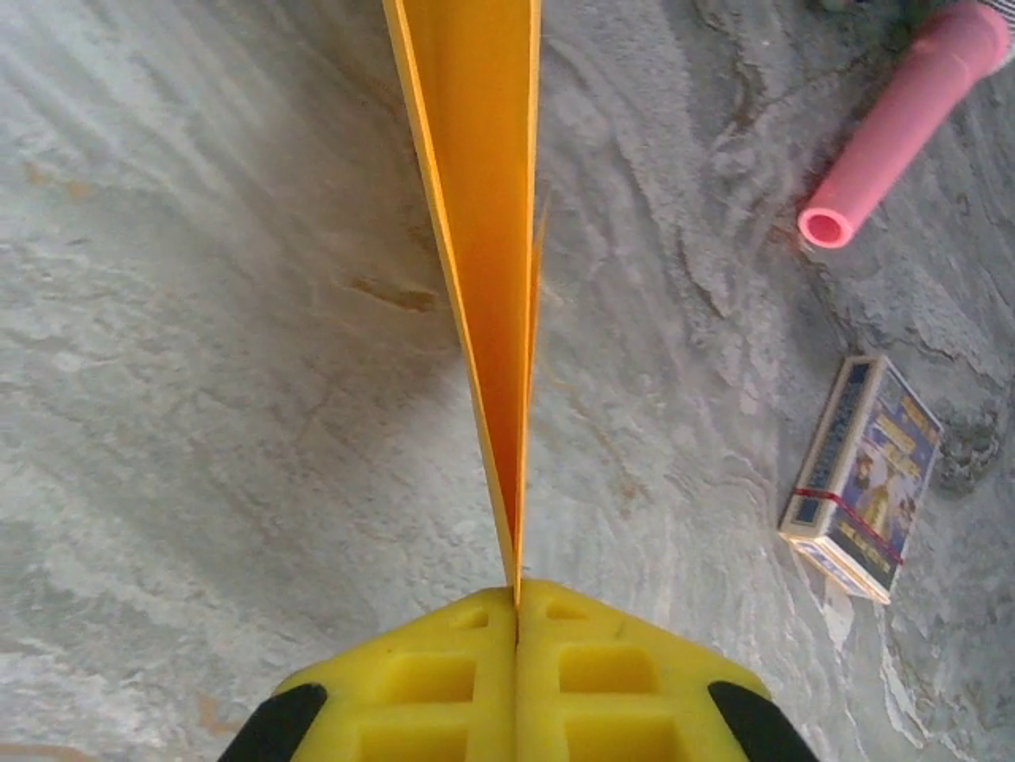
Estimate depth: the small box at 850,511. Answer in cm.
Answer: 25 centimeters.
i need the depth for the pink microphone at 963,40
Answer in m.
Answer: 0.27 meters.
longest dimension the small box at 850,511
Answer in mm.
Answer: 91 millimeters.
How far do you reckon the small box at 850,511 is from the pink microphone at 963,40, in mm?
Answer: 212 millimeters.
